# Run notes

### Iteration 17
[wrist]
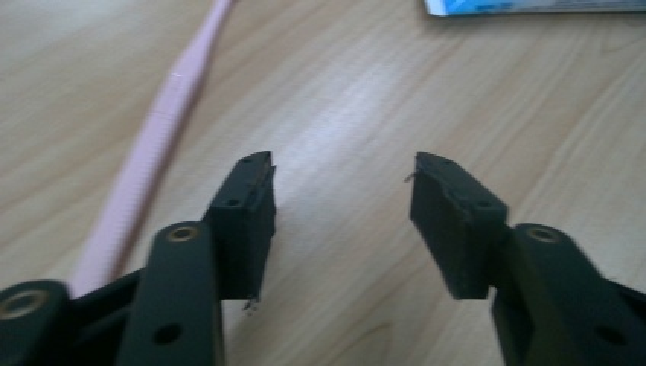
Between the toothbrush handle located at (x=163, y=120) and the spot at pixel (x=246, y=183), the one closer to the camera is the spot at pixel (x=246, y=183).

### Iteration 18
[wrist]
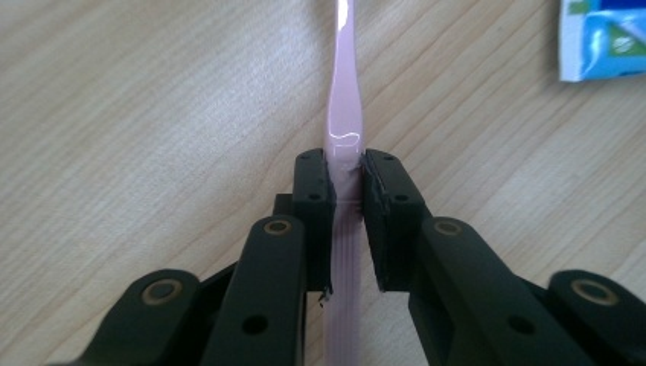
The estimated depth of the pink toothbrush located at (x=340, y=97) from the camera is 10.4 centimeters.

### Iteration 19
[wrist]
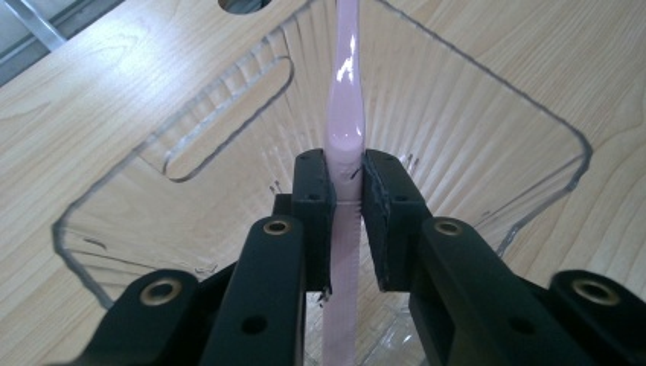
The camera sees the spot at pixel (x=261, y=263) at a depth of 6.5 centimeters.
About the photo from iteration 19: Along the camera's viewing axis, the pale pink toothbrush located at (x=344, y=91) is 10.2 centimeters out.
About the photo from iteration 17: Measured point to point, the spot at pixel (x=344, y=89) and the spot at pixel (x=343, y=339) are 10.4 centimeters apart.

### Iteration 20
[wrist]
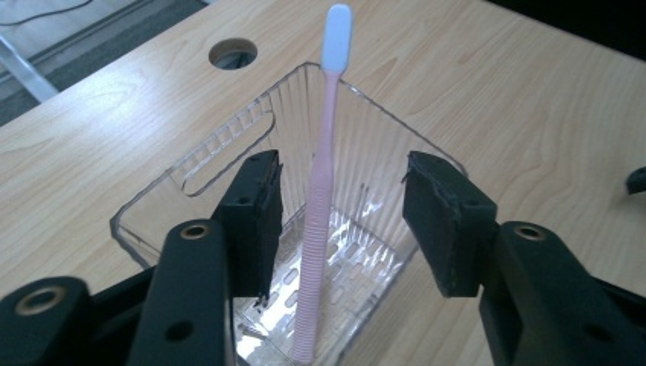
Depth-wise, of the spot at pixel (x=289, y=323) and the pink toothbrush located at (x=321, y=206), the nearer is the pink toothbrush located at (x=321, y=206).

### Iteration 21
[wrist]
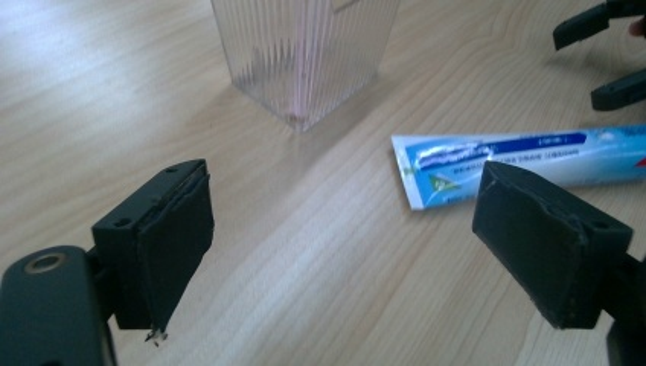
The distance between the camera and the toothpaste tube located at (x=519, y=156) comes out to 20.8 centimeters.
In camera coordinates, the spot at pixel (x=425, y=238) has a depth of 20.2 centimeters.
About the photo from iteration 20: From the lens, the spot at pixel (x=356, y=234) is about 23.2 centimeters away.
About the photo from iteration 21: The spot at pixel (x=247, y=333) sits 16.5 centimeters from the camera.
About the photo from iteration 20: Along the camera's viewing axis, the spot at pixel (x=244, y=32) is 34.9 centimeters out.
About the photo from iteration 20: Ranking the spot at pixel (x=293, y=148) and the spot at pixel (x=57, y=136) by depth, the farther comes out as the spot at pixel (x=57, y=136).
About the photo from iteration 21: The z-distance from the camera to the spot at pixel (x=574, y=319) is 7.1 centimeters.
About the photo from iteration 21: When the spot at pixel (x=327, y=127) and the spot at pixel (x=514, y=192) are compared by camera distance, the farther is the spot at pixel (x=327, y=127).
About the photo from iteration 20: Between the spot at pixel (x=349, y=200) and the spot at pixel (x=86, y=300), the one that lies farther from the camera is the spot at pixel (x=349, y=200).
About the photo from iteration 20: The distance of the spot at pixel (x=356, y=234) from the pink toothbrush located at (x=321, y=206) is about 10.5 centimeters.
